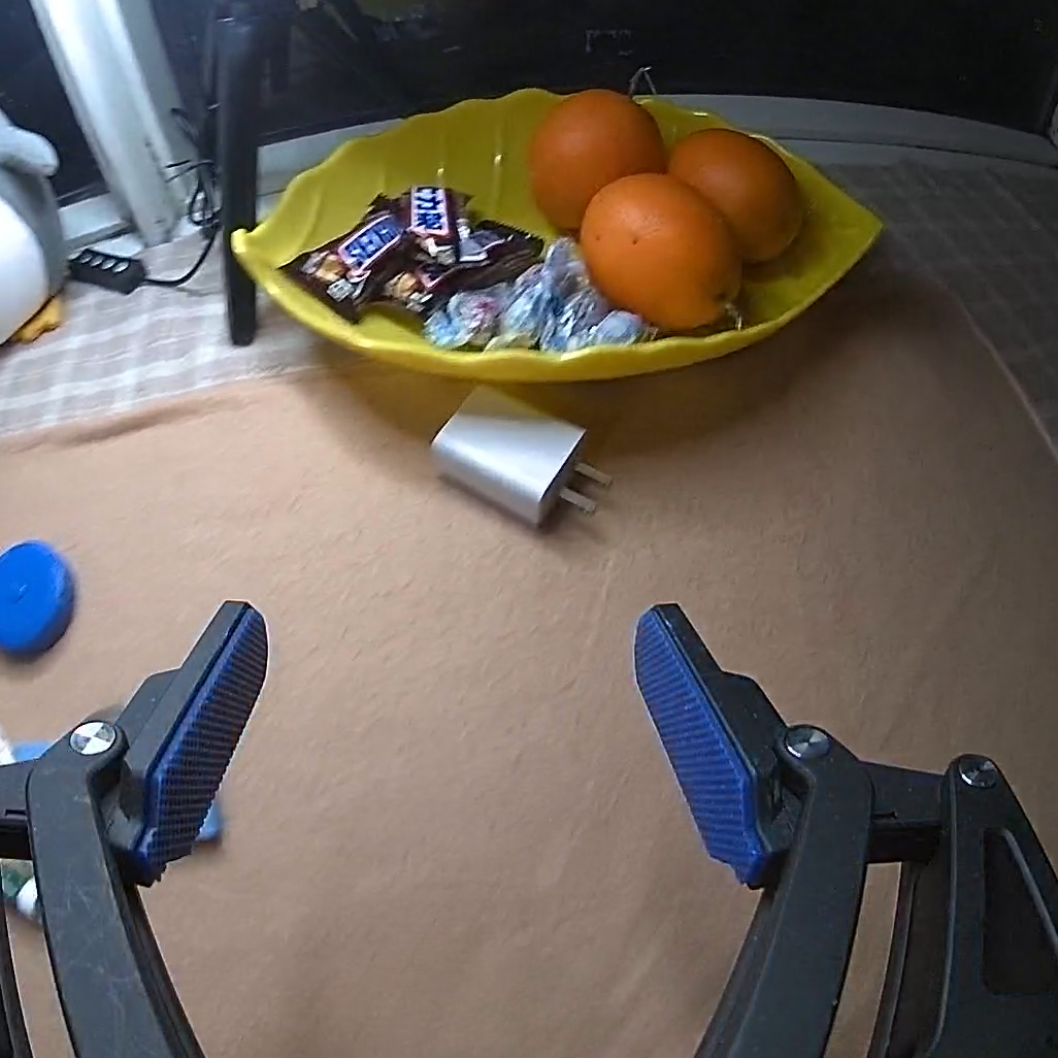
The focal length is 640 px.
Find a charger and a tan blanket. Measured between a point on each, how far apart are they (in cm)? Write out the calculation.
Charger: at (510, 457), depth ≈ 22.5 cm
Tan blanket: at (550, 606), depth ≈ 21.5 cm
Offset across the image ≈ 5.4 cm
Depth offset = 22.5 - 21.5 = 1.0 cm
Distance = sqrt(offset across the image^2 + depth offset^2) = sqrt(5.4^2 + 1.0^2) = 5.5 cm
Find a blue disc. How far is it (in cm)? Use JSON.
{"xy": [26, 598], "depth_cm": 21.6}
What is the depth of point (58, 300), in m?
0.343
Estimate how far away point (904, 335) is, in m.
0.273
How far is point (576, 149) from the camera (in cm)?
28.2
